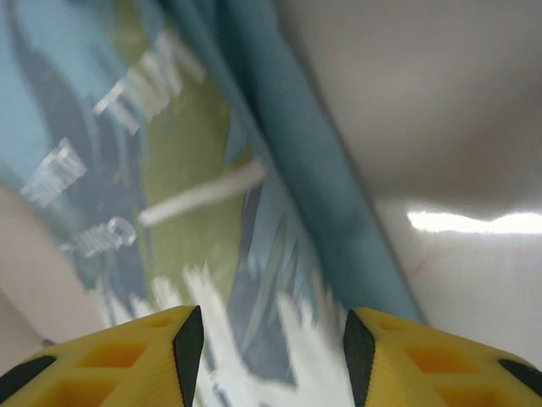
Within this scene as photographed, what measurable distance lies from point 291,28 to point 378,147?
0.141 feet

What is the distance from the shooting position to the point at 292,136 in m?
0.102

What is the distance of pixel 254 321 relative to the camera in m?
0.110

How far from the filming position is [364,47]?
8.8cm

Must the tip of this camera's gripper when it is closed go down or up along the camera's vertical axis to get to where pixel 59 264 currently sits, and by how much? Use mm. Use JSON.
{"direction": "down", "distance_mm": 26}

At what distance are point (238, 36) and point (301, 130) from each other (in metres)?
0.032

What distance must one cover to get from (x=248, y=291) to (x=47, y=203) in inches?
4.09

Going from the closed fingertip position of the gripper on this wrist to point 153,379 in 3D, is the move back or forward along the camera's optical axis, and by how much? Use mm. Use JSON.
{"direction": "back", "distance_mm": 34}

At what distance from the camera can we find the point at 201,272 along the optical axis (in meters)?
0.113

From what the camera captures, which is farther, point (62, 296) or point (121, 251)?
point (62, 296)

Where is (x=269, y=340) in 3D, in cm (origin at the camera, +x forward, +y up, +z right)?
(11.0, -4.6, 0.0)

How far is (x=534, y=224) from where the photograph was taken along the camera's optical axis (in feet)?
0.295

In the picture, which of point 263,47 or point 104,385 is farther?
point 263,47

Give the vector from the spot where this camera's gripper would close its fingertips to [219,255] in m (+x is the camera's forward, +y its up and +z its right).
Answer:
(0.009, 0.018, -0.017)

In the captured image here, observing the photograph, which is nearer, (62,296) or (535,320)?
(535,320)

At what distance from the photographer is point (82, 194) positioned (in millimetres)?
128

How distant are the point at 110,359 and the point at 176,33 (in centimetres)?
7.6

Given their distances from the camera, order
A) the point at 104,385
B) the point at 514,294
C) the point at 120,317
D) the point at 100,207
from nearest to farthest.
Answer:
the point at 104,385
the point at 514,294
the point at 100,207
the point at 120,317

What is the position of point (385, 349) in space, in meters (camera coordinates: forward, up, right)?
(0.067, -0.029, 0.023)

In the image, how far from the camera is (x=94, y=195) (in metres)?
0.124

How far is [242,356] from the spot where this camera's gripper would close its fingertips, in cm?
4.0

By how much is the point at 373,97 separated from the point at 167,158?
61 mm

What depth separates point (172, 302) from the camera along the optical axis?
0.137m

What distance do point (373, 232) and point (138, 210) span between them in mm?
81

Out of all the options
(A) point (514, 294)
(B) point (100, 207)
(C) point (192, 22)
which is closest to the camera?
(C) point (192, 22)

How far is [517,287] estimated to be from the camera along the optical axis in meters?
0.102

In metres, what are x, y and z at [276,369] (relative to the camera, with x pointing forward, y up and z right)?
(0.116, -0.058, 0.002)
